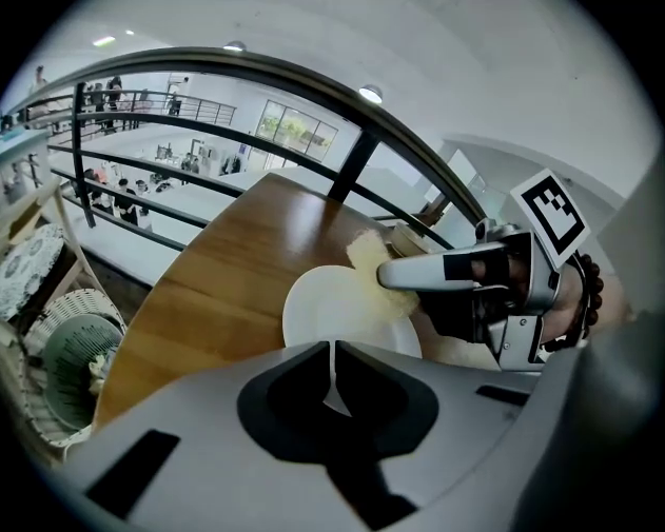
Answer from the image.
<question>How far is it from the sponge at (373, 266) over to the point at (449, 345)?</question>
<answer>approximately 20.8 cm</answer>
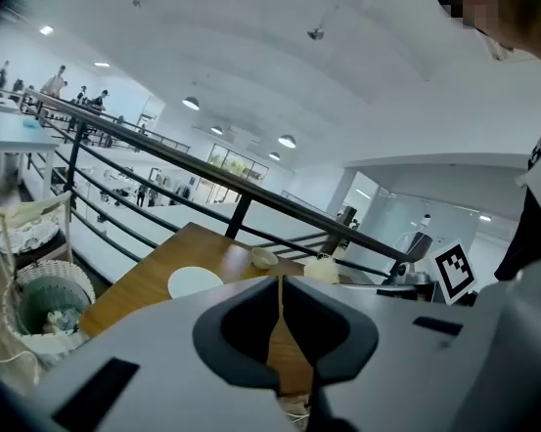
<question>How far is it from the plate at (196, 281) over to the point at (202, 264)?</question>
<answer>approximately 9.2 cm</answer>
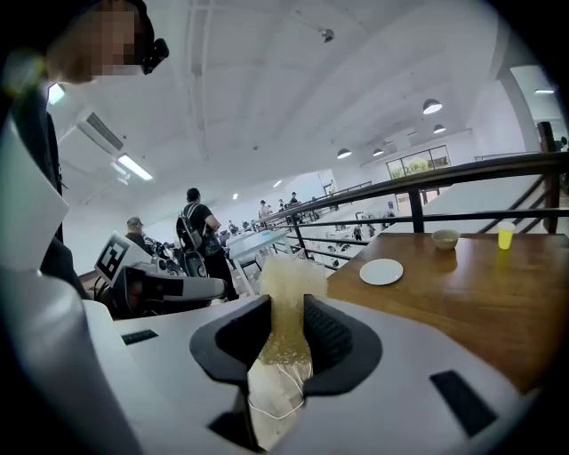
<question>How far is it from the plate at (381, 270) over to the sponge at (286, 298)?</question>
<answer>approximately 49.3 cm</answer>
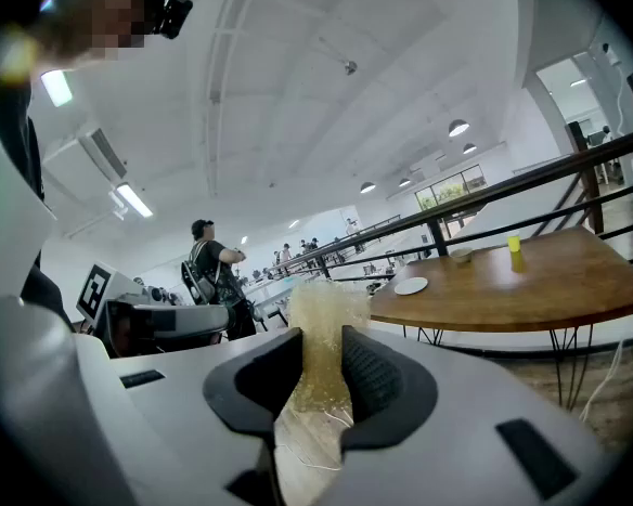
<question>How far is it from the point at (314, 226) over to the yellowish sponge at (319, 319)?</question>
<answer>approximately 550.5 cm</answer>
